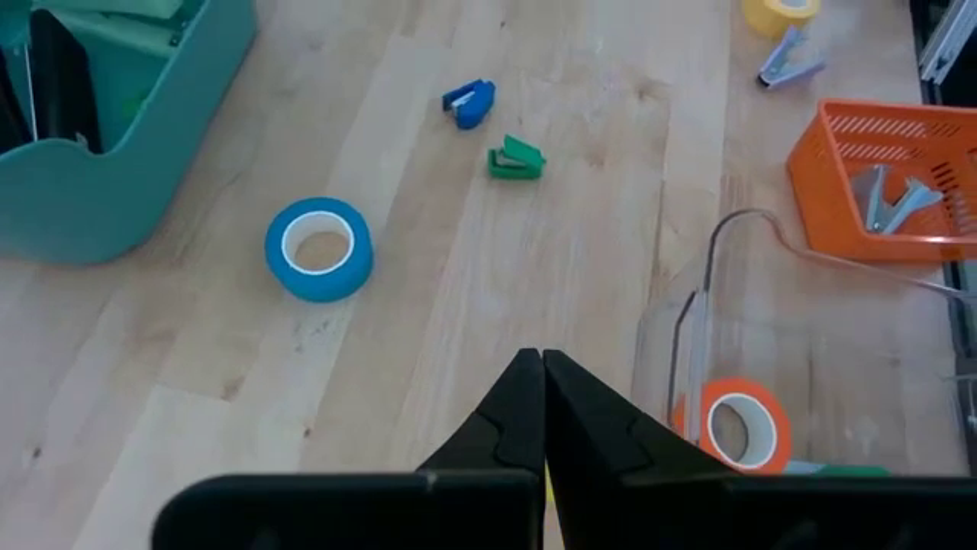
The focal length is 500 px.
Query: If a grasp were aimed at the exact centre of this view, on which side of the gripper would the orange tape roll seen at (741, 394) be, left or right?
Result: Right
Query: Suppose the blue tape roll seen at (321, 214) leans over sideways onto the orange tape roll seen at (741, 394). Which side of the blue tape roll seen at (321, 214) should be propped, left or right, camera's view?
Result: Right
